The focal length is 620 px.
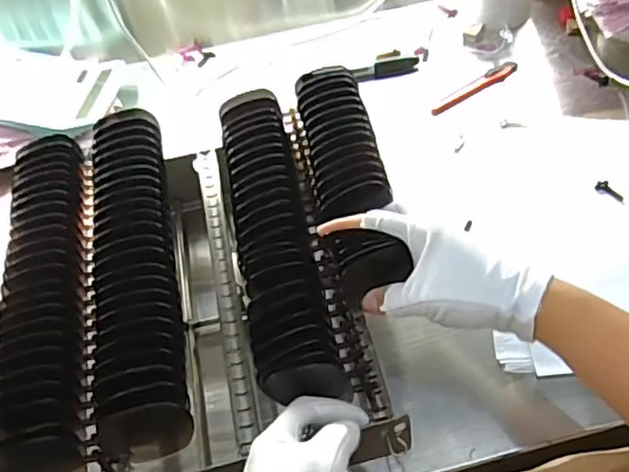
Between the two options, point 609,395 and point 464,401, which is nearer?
point 609,395

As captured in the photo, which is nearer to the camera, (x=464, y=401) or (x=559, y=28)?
(x=464, y=401)

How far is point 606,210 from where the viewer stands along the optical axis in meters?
0.549

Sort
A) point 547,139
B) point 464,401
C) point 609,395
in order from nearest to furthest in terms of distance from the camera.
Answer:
1. point 609,395
2. point 464,401
3. point 547,139

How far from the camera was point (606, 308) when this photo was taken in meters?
0.340

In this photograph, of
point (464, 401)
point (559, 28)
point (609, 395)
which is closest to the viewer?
point (609, 395)

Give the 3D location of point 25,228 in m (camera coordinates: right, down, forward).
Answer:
(-0.219, -0.002, 0.506)

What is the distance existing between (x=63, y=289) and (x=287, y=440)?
0.678 ft

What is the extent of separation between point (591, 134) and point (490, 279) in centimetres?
33.8

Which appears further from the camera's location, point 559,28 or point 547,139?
point 559,28

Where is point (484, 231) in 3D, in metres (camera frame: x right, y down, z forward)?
(0.154, -0.003, 0.552)

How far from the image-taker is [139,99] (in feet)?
2.528

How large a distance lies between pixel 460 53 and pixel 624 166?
262mm

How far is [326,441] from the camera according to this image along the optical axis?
0.336m

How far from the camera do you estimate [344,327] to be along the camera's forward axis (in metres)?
0.416

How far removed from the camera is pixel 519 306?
14.24 inches

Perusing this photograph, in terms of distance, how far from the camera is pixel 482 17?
78.2 centimetres

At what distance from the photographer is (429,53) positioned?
0.766 meters

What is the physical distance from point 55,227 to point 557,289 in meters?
0.366

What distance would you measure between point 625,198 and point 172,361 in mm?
422

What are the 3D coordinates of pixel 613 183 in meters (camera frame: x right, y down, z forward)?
(0.280, -0.048, 0.568)

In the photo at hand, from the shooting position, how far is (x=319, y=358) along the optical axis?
38.6 cm

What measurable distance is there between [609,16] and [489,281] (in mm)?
462
